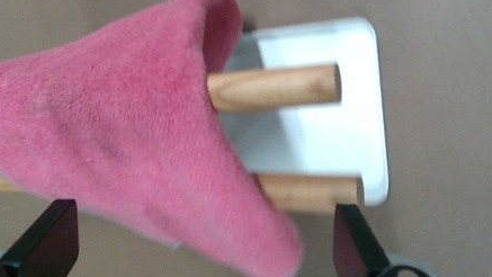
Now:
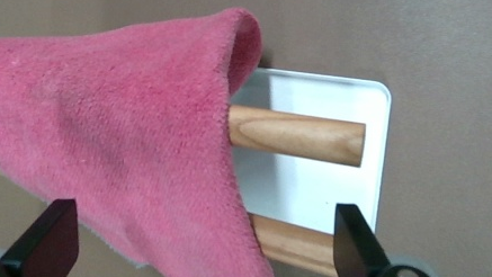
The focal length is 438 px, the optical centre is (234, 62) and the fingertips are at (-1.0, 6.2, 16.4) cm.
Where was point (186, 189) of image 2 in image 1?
[185, 163]
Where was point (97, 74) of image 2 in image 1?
[80, 77]
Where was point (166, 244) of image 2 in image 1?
[184, 219]
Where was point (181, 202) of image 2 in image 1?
[185, 176]
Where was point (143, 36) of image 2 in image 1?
[121, 30]
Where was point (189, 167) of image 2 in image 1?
[182, 142]
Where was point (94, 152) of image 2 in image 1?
[95, 149]
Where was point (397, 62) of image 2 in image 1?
out of view
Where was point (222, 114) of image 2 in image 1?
[200, 85]
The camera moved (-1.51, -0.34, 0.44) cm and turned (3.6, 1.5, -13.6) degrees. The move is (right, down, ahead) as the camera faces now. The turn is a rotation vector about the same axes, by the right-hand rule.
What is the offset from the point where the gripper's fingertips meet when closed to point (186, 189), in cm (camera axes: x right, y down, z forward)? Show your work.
Match in image 1: (185, 163)
Lens distortion: small
With the camera's turn undone = (185, 163) rotated by (-3.6, -1.5, 13.6) degrees = (146, 177)
Shift in x = 146 - 186 = -40 px
Pixels from centre = 146 - 234 = -88 px
Depth = (focal length * move right - pixels from centre * move ahead) / shift = (438 * (-1.51) - (-88) * 0.44) / (-40) = (-661.38 - (-38.72)) / (-40) = -622.66 / (-40) = 15.6 cm
Right of the camera = (x - centre x) * depth / focal length = (186 - 234) * 15.6 / 438 = -1.7 cm
Down from the camera = (y - centre y) * depth / focal length = (189 - 62) * 15.6 / 438 = 4.5 cm
Offset = (right, down, depth) - fingertips = (-1.7, 4.5, 15.6) - (-1.0, 6.2, 16.4) = (-0.7, -1.7, -0.8) cm
Between the fingers? maybe
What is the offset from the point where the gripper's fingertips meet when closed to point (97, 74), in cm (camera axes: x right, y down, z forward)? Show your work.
Match in image 1: (80, 77)
Lens distortion: small
With the camera's turn undone = (80, 77) rotated by (-3.6, -1.5, 13.6) degrees = (64, 66)
Shift in x = 64 - 97 = -33 px
Pixels from centre = 64 - 234 = -170 px
Depth = (focal length * move right - pixels from centre * move ahead) / shift = (438 * (-1.51) - (-170) * 0.44) / (-33) = (-661.38 - (-74.8)) / (-33) = -586.58 / (-33) = 17.8 cm
Right of the camera = (x - centre x) * depth / focal length = (97 - 234) * 17.8 / 438 = -5.6 cm
Down from the camera = (y - centre y) * depth / focal length = (74 - 62) * 17.8 / 438 = 0.5 cm
Offset = (right, down, depth) - fingertips = (-5.6, 0.5, 17.8) - (-1.0, 6.2, 16.4) = (-4.6, -5.7, 1.4) cm
Between the fingers? no
